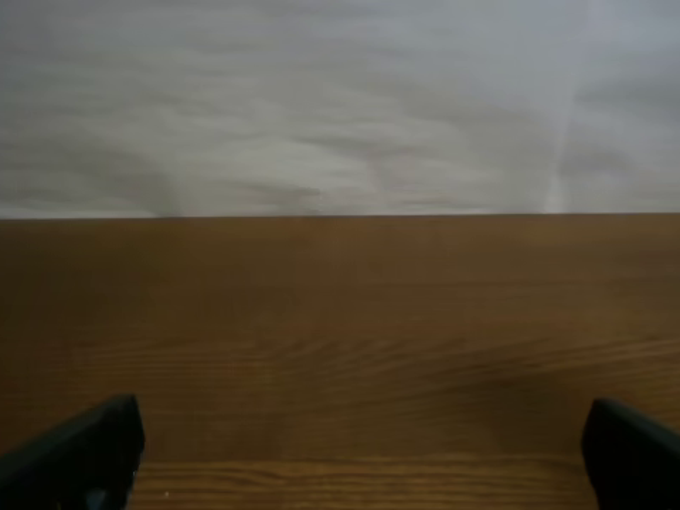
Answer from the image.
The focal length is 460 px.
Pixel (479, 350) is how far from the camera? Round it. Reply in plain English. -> Maybe 41 centimeters.
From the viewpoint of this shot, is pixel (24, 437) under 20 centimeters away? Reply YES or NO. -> NO
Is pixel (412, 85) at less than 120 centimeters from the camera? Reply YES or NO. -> YES
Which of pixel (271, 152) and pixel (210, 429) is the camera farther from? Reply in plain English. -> Pixel (271, 152) sits farther back.
